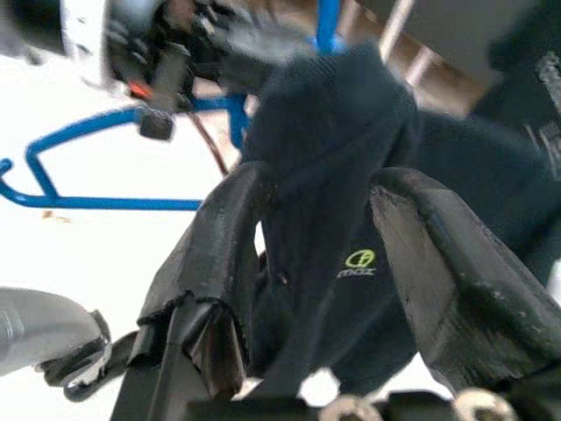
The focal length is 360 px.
Question: Depth to pixel 436,211, please. I need it in cm. Roughly is fine.
Answer: 7

Question: how far apart pixel 21,351 and pixel 202,260
I need it in cm. Roughly is fine.
Answer: 41

Question: Taking depth into account, what's the distance between pixel 536,287 and pixel 201,249? I need it in cm. Roughly is fine.
Answer: 6

Question: how far away is pixel 436,211 from pixel 209,211
I need it in cm. Roughly is fine.
Answer: 4

Question: Is pixel 159,300 more than 4 centimetres from where the picture was taken? Write 1 for yes and 0 for no.
Answer: 1

Question: What's the depth to pixel 201,249? I need it in cm. Roughly is fine.
Answer: 6

Question: For my depth test, please say which of pixel 536,287 and pixel 21,351 is the farther object.
Answer: pixel 21,351

Question: How far back from the lens is pixel 202,260? I need it in cm. Roughly is fine.
Answer: 6

